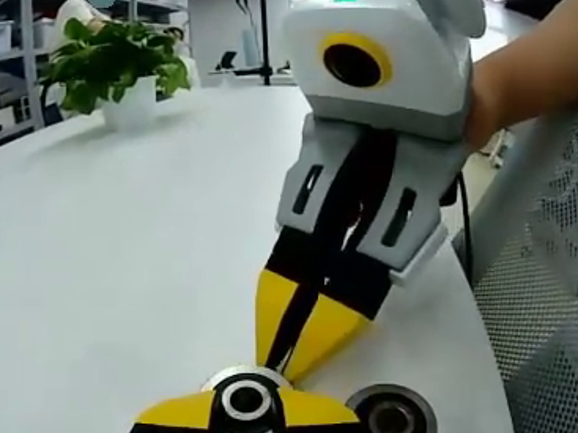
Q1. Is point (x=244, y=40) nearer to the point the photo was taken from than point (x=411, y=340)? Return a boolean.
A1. false

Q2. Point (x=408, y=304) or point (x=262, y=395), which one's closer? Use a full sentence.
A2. Between point (x=262, y=395) and point (x=408, y=304), the one more in the foreground is point (x=262, y=395).

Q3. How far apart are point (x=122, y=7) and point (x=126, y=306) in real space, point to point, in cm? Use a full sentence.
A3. Between point (x=122, y=7) and point (x=126, y=306), the distance is 395.3 cm.

